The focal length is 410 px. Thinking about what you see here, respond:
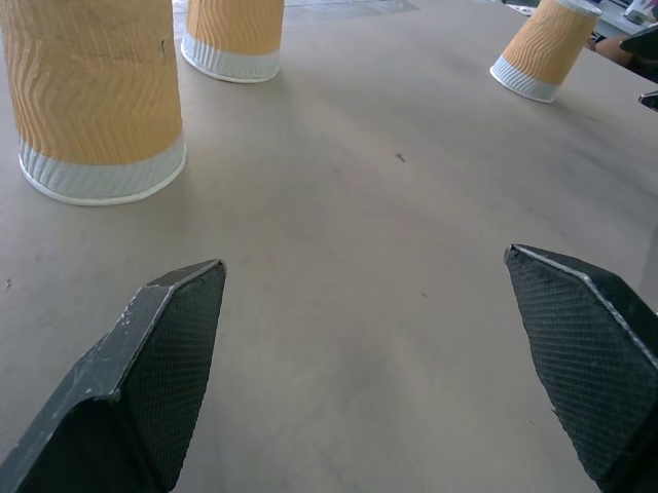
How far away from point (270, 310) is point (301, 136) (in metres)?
0.123

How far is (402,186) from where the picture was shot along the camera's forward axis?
227 mm

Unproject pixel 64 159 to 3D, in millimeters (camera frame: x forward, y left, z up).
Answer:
(156, 103, 35)

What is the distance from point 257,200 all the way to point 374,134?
109 millimetres

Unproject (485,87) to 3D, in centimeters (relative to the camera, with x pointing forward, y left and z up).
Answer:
(38.5, -14.9, 15.3)

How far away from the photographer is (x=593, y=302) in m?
0.069

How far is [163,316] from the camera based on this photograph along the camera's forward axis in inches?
2.71

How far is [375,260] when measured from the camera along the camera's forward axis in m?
0.181

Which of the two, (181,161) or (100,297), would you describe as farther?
(181,161)

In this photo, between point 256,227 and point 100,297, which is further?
point 256,227

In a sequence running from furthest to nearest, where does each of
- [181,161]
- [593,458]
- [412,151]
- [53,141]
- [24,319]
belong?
[412,151], [181,161], [53,141], [24,319], [593,458]

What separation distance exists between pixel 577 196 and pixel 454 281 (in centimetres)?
16.0

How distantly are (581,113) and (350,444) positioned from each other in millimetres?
432

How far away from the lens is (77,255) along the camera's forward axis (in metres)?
0.141

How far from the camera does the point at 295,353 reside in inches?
5.46

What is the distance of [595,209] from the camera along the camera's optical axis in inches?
10.96

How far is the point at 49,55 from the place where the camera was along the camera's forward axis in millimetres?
132

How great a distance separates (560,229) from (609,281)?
19.9cm

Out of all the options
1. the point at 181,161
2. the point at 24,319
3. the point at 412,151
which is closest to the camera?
the point at 24,319

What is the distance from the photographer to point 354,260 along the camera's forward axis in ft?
0.581

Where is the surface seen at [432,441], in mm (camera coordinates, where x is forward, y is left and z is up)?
(131, -33, -63)

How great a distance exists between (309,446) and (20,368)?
0.277 ft

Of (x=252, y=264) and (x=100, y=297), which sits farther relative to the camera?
(x=252, y=264)
